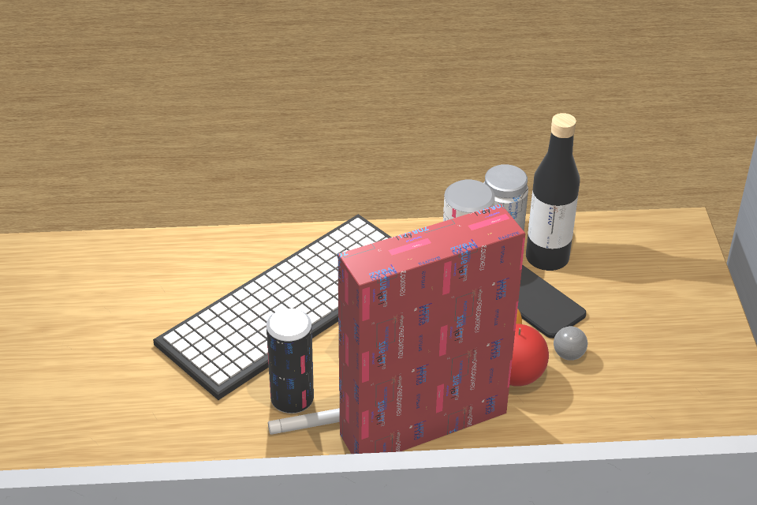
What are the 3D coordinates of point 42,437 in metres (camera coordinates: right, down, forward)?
(-0.402, 0.221, 1.703)

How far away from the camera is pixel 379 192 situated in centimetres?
318.2

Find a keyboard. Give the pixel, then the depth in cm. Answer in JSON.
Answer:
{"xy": [242, 314], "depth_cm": 184.2}

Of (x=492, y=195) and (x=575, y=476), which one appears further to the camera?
(x=492, y=195)

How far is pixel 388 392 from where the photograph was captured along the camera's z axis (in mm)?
1611

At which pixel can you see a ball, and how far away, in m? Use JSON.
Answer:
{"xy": [570, 343], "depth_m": 1.778}

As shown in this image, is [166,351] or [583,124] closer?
[166,351]

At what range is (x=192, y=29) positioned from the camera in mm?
3658

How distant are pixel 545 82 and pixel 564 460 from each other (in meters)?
2.322

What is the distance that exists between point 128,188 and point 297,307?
4.670 ft

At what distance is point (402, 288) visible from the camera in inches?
59.45

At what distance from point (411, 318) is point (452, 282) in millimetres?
59

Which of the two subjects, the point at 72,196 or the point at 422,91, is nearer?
the point at 72,196

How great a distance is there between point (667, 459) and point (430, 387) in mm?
413

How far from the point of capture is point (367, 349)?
1.547m

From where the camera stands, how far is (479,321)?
160.2cm

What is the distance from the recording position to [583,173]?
10.627 ft

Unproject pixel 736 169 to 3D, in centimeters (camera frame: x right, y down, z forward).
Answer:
(81.7, -19.0, 325.6)

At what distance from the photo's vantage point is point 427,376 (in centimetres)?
162.4
